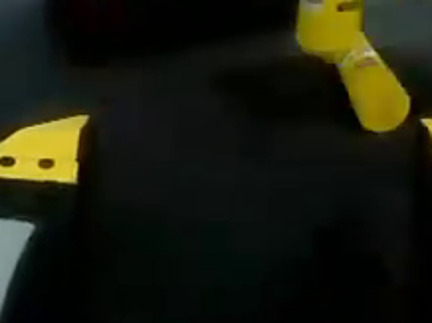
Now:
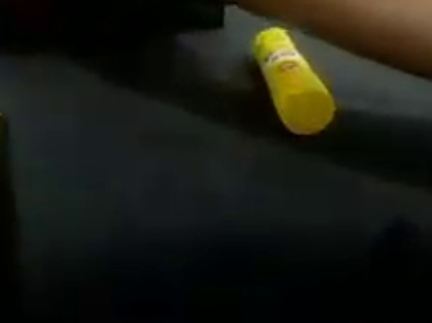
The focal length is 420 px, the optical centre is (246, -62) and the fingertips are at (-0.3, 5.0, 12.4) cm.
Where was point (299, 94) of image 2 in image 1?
[375, 92]
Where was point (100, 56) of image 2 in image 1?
[174, 60]
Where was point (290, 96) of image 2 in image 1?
[366, 94]
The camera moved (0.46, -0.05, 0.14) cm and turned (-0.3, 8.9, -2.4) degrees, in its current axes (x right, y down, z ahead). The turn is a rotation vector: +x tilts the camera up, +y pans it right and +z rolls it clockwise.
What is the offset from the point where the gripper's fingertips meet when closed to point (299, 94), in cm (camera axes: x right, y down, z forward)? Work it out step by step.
Same point in image 1: (375, 92)
Lens distortion: too large to triangulate
Depth ≈ 20.4 cm
Right of the camera ≈ 2.8 cm
Down from the camera ≈ 8.0 cm
From the fingertips = (right, down, depth) − fingertips = (2.8, 8.0, 20.4) − (-0.3, 5.0, 12.4) = (3.1, 3.0, 8.0) cm
Between the fingers? no
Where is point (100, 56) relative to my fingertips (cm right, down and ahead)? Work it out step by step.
Same point in image 1: (174, 60)
Lens distortion: too large to triangulate
Depth ≈ 28.9 cm
Right of the camera ≈ -10.8 cm
Down from the camera ≈ 8.8 cm
From the fingertips = (right, down, depth) − fingertips = (-10.8, 8.8, 28.9) − (-0.3, 5.0, 12.4) = (-10.5, 3.8, 16.5) cm
Between the fingers? no
